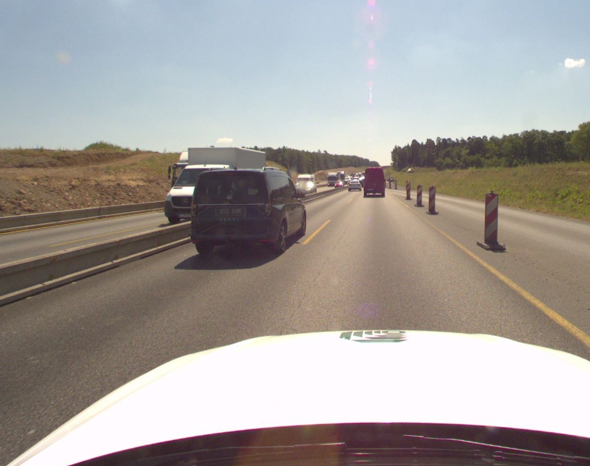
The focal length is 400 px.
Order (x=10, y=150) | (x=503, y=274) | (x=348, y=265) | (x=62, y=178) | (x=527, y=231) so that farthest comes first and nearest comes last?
1. (x=10, y=150)
2. (x=62, y=178)
3. (x=527, y=231)
4. (x=348, y=265)
5. (x=503, y=274)

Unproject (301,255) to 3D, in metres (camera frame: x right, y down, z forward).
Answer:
(0.20, 0.43, 8.62)

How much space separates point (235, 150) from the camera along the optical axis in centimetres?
1792

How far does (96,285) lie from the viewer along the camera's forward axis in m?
6.73

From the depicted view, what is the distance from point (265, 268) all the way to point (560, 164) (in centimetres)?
2950

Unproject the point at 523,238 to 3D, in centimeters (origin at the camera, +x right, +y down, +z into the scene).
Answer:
(571, 19, 934)

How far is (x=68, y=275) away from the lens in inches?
279

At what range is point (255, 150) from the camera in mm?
19570

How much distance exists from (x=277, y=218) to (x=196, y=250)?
63.3 inches

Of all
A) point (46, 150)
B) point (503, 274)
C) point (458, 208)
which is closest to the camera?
point (503, 274)

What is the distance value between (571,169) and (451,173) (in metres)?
40.3

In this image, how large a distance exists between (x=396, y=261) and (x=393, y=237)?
3.23m

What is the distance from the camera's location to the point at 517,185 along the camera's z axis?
30.1 meters

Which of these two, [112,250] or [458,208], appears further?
[458,208]

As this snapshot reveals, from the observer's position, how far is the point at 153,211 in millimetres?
23419

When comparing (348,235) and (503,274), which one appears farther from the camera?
(348,235)

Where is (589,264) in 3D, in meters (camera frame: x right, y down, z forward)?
(5.08, 0.58, 6.30)

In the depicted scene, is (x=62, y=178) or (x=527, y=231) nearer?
(x=527, y=231)

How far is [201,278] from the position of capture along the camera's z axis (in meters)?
7.00

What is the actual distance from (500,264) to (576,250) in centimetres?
239

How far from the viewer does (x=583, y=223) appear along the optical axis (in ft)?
39.1

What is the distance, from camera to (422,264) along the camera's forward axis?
22.8 feet

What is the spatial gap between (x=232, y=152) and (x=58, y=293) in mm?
12376
